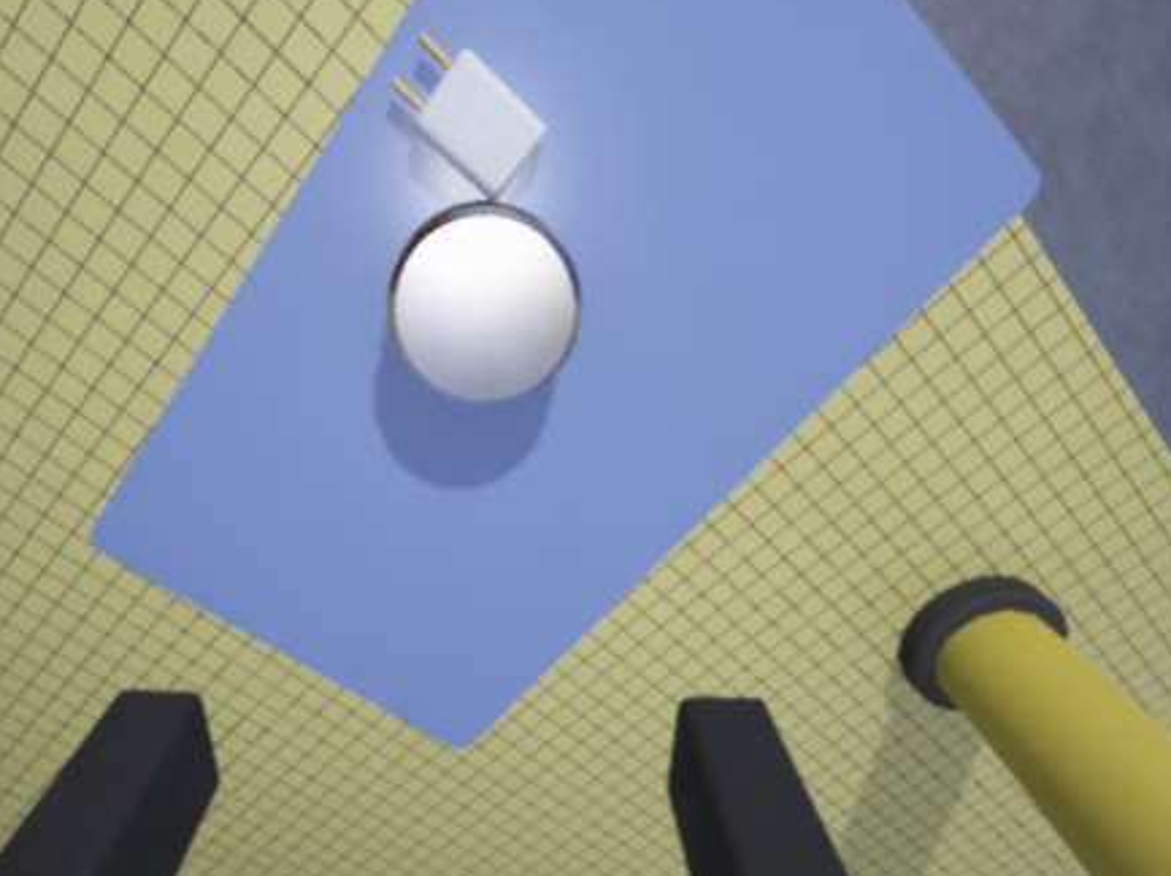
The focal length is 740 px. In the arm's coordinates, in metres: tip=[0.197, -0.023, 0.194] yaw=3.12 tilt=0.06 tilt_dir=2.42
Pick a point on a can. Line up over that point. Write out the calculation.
Can: at (485, 304)
Where the gripper would land: (458, 339)
Gap right in the image ≈ 0.012 m
Gap up in the image ≈ 0.015 m
Image right, in the arm's axes = (cos(yaw), sin(yaw)) = (cos(3.12), sin(3.12)) = (-1.000, 0.022)
Image up, in the arm's axes = (-sin(yaw), cos(yaw)) = (-0.022, -1.000)
Move = gap right · image right + gap up · image up = 0.012 · (-1.000, 0.022) + 0.015 · (-0.022, -1.000) = (-0.012, -0.015) m
Goal = tip + move = (0.197, -0.023) + (-0.012, -0.015) = (0.185, -0.038) m
Distance to move = √((-0.012)² + (-0.015)²) = 0.019 m
Lined up already (within 0.02 m)? 0.019 < 0.02, so yes
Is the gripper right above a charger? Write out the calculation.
Charger: at (474, 120)
Where the gripper would land: (458, 339)
Gap right in the image ≈ 0.008 m
Gap up in the image ≈ 0.083 m
Image right, in the arm's axes = (cos(yaw), sin(yaw)) = (cos(3.12), sin(3.12)) = (-1.000, 0.022)
Image up, in the arm's axes = (-sin(yaw), cos(yaw)) = (-0.022, -1.000)
Move = gap right · image right + gap up · image up = 0.008 · (-1.000, 0.022) + 0.083 · (-0.022, -1.000) = (-0.010, -0.083) m
Goal = tip + move = (0.197, -0.023) + (-0.010, -0.083) = (0.187, -0.106) m
Distance to move = √((-0.010)² + (-0.083)²) = 0.084 m
Lined up (within 0.02 m)? 0.084 ≥ 0.02, so no
